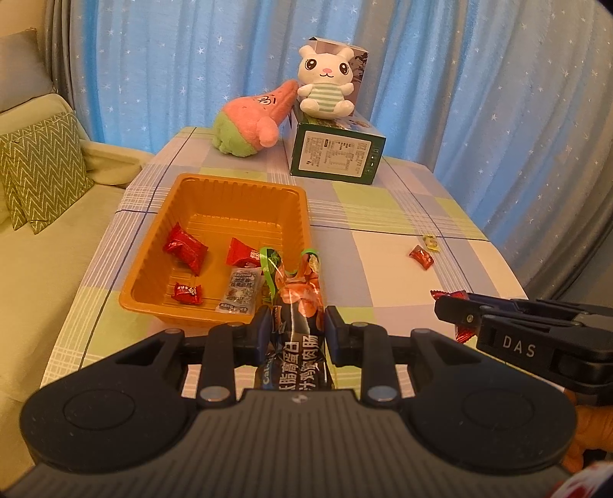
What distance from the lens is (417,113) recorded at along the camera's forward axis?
841mm

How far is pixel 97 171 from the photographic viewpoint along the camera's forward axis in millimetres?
1004

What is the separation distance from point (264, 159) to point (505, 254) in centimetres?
116.4

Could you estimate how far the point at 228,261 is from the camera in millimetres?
375

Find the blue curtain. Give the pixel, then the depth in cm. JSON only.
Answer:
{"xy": [459, 95], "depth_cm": 75.1}

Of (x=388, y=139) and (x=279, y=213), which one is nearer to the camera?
(x=279, y=213)

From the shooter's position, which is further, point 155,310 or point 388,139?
point 388,139

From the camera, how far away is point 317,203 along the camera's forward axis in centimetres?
56.6

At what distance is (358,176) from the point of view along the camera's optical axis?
0.66m

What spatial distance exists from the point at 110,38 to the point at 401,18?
44.56 inches

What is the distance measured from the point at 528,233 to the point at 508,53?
0.78 metres

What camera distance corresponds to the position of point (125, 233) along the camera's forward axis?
40.5 centimetres

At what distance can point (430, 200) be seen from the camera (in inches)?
26.84

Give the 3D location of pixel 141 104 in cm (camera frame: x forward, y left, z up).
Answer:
(98.8, 67.8, 59.4)

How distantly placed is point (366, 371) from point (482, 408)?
33 millimetres

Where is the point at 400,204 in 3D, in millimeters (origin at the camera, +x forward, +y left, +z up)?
(634, -236, 88)

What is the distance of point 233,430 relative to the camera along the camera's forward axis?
0.05 metres

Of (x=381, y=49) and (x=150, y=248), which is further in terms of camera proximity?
(x=381, y=49)
